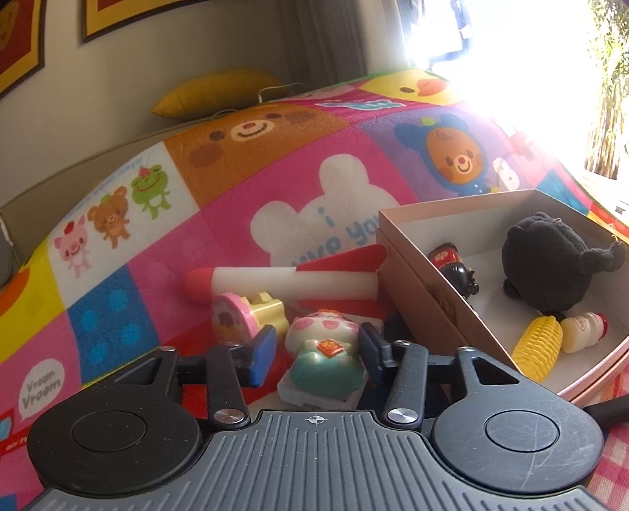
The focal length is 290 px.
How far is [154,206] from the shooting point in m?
0.271

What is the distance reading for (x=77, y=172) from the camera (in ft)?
2.329

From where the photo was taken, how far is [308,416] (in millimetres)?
61

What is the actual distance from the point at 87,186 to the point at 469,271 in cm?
104.5

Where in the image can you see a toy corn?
(539, 352)

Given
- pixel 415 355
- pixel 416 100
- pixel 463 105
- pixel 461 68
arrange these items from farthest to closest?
pixel 461 68 → pixel 416 100 → pixel 463 105 → pixel 415 355

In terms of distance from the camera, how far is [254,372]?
93 millimetres

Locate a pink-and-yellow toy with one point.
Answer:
(246, 316)

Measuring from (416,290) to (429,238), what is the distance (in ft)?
0.280

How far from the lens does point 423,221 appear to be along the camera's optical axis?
0.803 ft

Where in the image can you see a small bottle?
(583,330)

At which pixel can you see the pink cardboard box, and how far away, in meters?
[409, 271], 0.189 meters

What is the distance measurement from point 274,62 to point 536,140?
0.945 metres

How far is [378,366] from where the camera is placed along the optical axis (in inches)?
3.96

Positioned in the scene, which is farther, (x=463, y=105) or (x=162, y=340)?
(x=463, y=105)

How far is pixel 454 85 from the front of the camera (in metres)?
0.459

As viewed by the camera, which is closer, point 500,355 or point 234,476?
point 234,476

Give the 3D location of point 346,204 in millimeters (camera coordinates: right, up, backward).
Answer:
(31, 54, -286)

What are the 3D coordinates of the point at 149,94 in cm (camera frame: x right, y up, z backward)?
(-61.4, 61.1, -84.0)

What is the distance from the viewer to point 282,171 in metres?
0.287

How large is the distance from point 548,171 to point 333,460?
0.514 meters

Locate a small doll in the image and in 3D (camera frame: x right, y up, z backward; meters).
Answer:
[456, 267], at (0.111, -0.007, -0.214)

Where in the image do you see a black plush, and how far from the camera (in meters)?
[550,263], 0.166 meters
